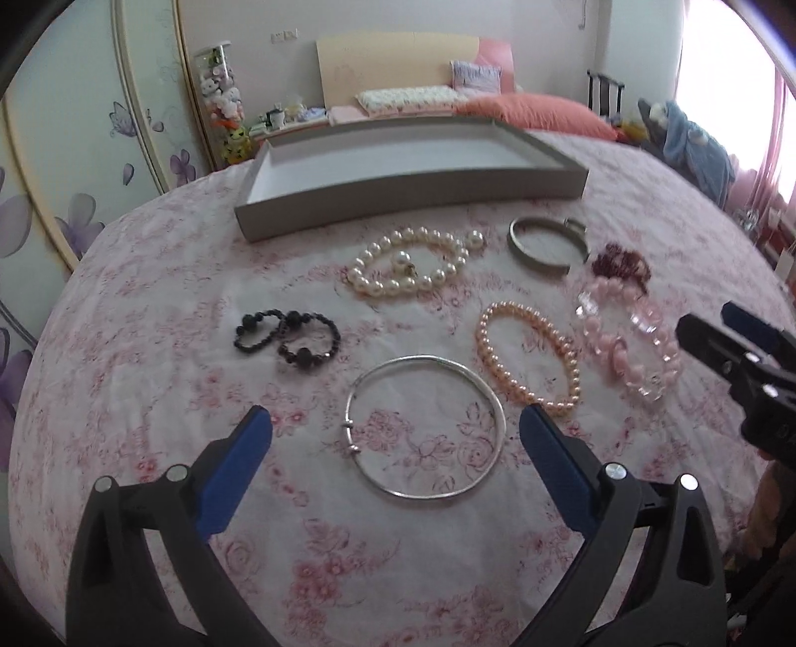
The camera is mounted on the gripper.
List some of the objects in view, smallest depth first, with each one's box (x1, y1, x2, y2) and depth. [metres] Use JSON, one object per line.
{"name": "black bead bracelet", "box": [278, 311, 341, 370], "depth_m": 0.151}
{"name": "pink pearl bracelet", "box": [576, 277, 681, 401], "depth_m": 0.160}
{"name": "black bead bracelet", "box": [234, 310, 286, 354], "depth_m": 0.165}
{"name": "white pearl bracelet", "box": [346, 227, 484, 298], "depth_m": 0.177}
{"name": "silver bangle bracelet", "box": [507, 217, 590, 277], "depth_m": 0.210}
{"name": "gray and white tray", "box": [235, 117, 589, 242], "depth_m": 0.291}
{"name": "salmon pink pillow", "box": [455, 93, 617, 141], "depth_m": 0.975}
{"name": "white plush toy", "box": [221, 101, 238, 119], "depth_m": 1.352}

